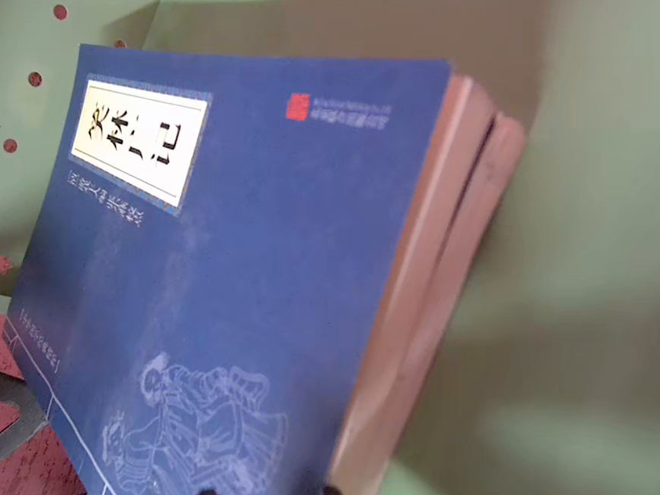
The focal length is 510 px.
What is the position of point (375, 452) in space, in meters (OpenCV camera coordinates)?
(0.009, 0.039, 0.108)

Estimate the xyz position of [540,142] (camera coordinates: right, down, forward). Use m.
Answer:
(0.044, -0.021, 0.116)

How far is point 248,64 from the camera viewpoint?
0.129m

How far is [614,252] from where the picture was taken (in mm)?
103

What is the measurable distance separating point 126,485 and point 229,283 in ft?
0.202

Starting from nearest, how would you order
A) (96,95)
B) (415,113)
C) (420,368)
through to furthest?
(415,113)
(420,368)
(96,95)

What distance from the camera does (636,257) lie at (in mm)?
101

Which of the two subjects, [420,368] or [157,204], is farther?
[157,204]

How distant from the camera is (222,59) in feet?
0.452

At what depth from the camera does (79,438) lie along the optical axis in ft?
0.505

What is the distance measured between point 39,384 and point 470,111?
0.577ft

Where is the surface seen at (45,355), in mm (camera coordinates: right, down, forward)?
(-110, 39, 183)

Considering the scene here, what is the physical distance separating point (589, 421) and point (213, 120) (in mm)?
106

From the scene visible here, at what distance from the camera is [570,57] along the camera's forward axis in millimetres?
115

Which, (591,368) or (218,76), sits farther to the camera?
(218,76)

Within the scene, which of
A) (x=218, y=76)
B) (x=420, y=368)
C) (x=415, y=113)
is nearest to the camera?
(x=415, y=113)

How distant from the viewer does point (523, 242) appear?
113 millimetres

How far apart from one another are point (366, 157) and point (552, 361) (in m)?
0.051

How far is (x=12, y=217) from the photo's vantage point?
220mm

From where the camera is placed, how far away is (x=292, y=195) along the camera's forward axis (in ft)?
0.365

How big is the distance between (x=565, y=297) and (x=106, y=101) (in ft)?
0.538

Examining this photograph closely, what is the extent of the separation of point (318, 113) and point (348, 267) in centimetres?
3.3

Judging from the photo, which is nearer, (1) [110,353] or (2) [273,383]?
(2) [273,383]
